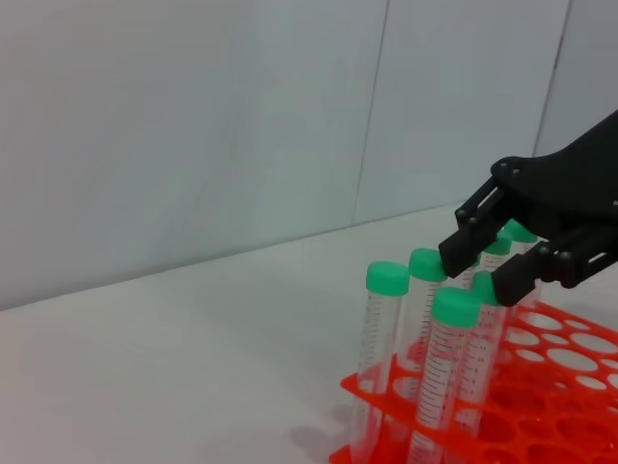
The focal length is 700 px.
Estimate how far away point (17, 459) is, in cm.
35.9
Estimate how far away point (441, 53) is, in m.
0.754
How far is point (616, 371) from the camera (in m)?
0.414
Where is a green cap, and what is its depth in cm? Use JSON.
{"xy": [388, 278], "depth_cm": 33.7}
